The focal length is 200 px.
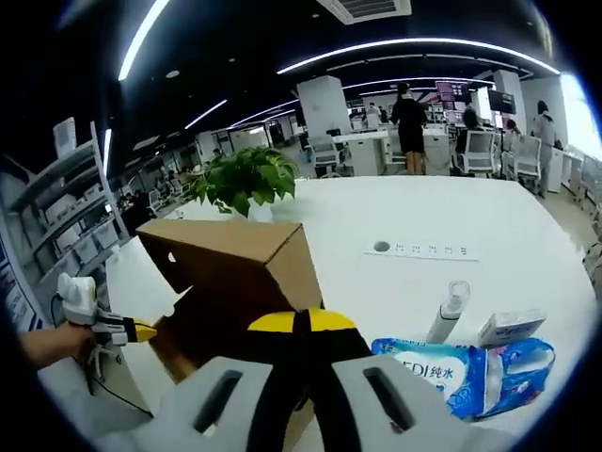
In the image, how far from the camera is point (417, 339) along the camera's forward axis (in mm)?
228

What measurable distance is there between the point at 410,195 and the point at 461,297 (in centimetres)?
58.7

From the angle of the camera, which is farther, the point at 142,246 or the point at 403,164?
the point at 403,164

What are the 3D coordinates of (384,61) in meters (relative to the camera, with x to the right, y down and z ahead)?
(2.172, -4.237, 3.590)

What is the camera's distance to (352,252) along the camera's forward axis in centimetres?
47.0

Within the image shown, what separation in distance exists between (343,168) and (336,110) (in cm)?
265.0

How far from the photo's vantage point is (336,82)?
457.5 cm

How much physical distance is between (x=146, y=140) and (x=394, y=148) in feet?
21.79

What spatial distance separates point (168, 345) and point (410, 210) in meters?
0.73

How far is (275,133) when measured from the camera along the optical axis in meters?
5.60

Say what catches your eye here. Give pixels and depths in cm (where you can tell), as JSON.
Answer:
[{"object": "carton", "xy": [508, 328]}, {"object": "small bottle", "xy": [444, 312], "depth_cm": 17.4}]

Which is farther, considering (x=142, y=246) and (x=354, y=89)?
(x=354, y=89)

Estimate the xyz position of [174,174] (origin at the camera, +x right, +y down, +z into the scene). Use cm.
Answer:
(-413.1, -155.3, 534.9)

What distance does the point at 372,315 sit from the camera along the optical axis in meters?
0.30

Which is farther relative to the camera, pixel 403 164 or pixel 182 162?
pixel 182 162

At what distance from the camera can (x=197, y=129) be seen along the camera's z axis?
537.2cm

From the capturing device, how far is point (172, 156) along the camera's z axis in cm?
523.3

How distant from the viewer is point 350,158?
3.11m
